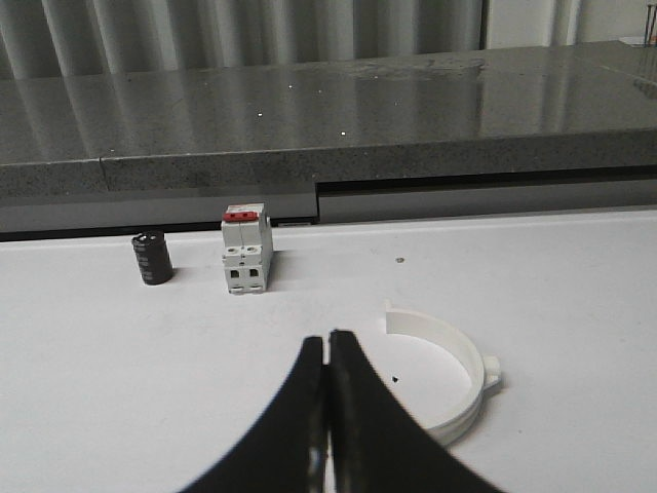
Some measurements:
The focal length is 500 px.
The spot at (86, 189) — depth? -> 55.6 centimetres
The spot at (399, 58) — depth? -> 104.1 centimetres
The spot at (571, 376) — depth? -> 35.5 centimetres
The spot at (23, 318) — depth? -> 46.1 centimetres
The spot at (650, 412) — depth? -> 32.2 centimetres
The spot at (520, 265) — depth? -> 48.6 centimetres
